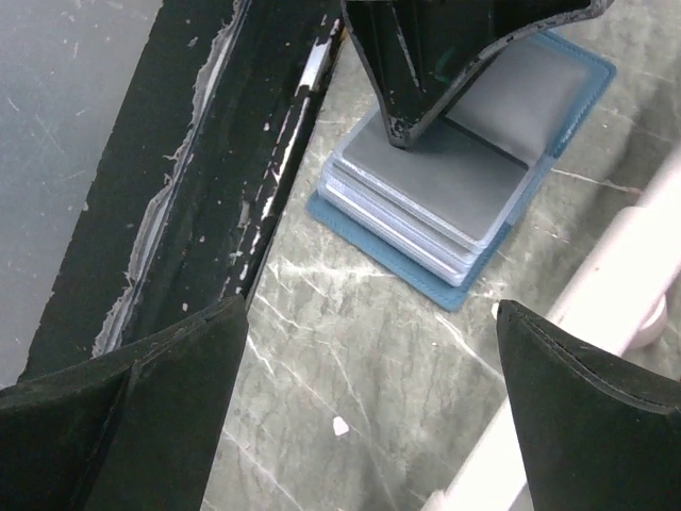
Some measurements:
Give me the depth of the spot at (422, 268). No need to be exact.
0.25 meters
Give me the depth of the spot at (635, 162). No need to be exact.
0.24 meters
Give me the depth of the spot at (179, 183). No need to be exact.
0.29 meters
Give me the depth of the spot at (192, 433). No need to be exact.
0.11 meters
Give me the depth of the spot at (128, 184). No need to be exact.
0.30 meters
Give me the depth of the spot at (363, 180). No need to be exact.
0.24 meters
